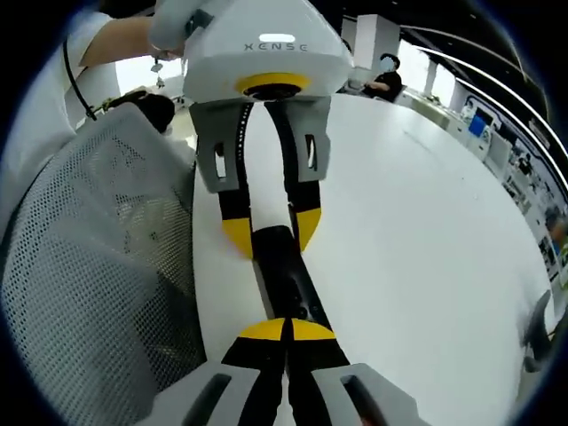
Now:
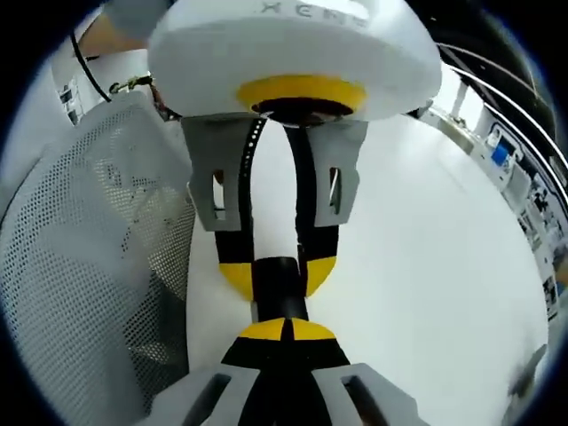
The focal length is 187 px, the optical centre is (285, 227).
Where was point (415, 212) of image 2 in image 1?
[392, 177]
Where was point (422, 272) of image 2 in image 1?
[405, 223]
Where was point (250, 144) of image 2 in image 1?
[242, 122]
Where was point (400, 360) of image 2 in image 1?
[401, 301]
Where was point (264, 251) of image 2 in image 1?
[259, 218]
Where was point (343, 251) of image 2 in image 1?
[328, 211]
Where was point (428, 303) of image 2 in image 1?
[416, 250]
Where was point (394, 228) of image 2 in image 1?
[373, 190]
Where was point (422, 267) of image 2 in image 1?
[405, 220]
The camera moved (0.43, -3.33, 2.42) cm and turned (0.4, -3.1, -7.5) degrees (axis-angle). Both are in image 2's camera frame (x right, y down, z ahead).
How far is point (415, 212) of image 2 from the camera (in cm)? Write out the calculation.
Same point in image 1: (392, 177)
Lens distortion: too large to triangulate
Depth ≈ 22.5 cm
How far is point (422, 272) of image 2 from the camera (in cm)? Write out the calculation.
Same point in image 1: (405, 223)
Lens distortion: too large to triangulate
Depth ≈ 16.6 cm
